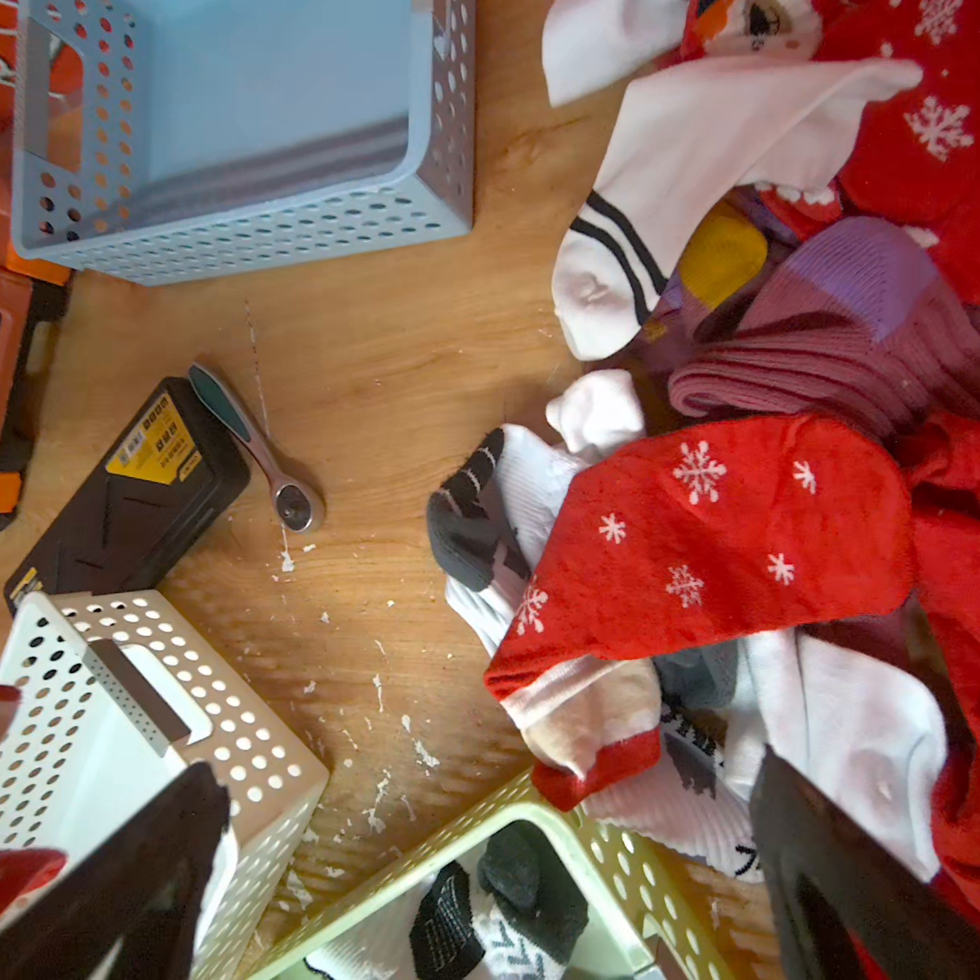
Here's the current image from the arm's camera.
For the quickest grab of the purple sock at (x=867, y=340), should the gripper parked at the left or right edge of the picture be used?

right

Cropping slivers off the image's lower edge, which object is lost sooner, the purple sock at (x=867, y=340) or the red snowflake sock at (x=723, y=536)?

the red snowflake sock

Discarding the one that sits lower in the picture, which of the red snowflake sock at (x=723, y=536) or the purple sock at (x=867, y=340) is kept?

the purple sock

If someone crossed the red snowflake sock at (x=723, y=536) over to the gripper's opposite side, would it move left or right as seen by the camera?

left

